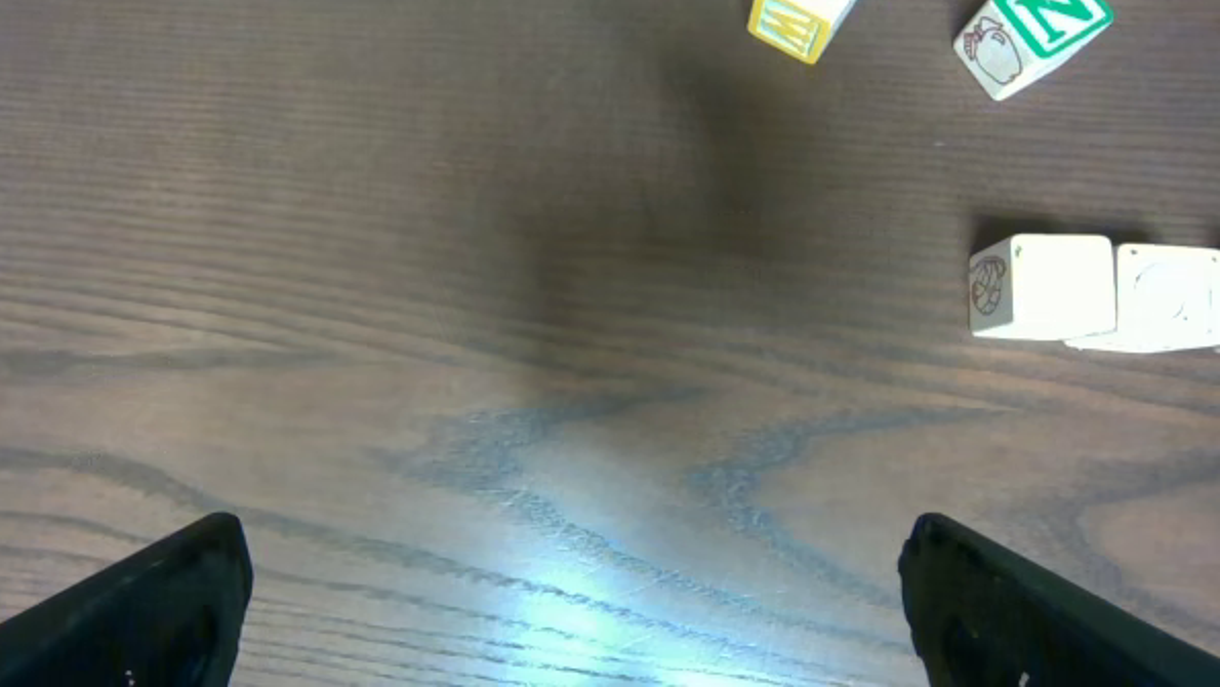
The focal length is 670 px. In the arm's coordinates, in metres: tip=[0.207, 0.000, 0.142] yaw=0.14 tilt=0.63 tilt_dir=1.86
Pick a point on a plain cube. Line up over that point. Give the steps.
Plain cube: pixel (1040, 275)
Spot straight below the gripper: (606, 480)
Gap right in the image ≈ 0.137 m
Gap up in the image ≈ 0.068 m
Image right, in the arm's axes = (cos(yaw), sin(yaw)) = (cos(0.14), sin(0.14)) = (0.990, 0.140)
Image up, in the arm's axes = (-sin(yaw), cos(yaw)) = (-0.140, 0.990)
Move = gap right * image right + gap up * image up = 0.137 * (0.990, 0.140) + 0.068 * (-0.140, 0.990) = (0.126, 0.087) m
Goal = tip + move = (0.207, 0.000) + (0.126, 0.087) = (0.333, 0.087) m
Length of the move = sqrt(0.126^2 + 0.087^2) = 0.153 m
Lined up before the move (within 0.02 m)? 0.153 >= 0.02, so no
